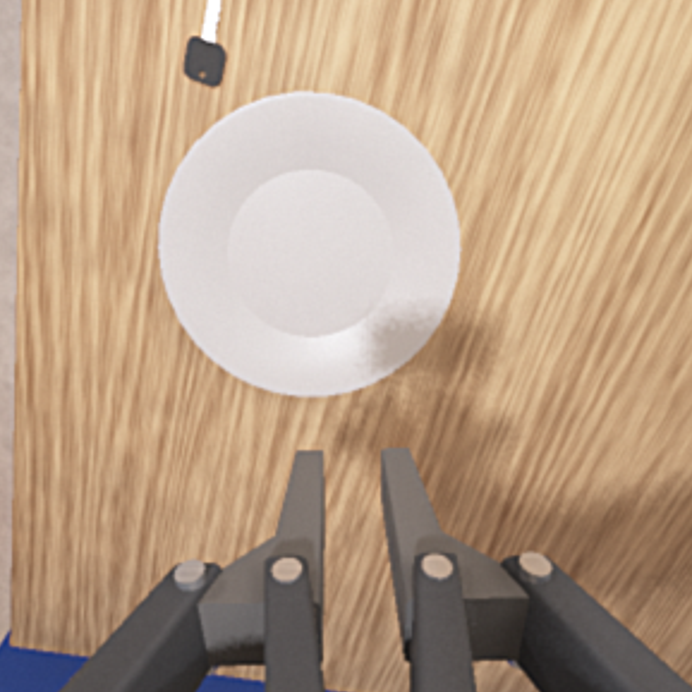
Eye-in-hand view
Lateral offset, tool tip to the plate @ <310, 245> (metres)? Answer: Should be 0.022 metres left.
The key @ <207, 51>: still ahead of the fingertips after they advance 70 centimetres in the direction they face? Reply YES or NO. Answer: NO
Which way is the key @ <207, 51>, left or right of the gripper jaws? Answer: Looks like left.
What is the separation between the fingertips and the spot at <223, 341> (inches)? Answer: My estimate: 12.0 inches.
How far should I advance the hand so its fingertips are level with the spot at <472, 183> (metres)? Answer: 0.304 metres.
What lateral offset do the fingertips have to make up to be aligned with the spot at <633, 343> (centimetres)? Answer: 26.7 centimetres right, roughly.
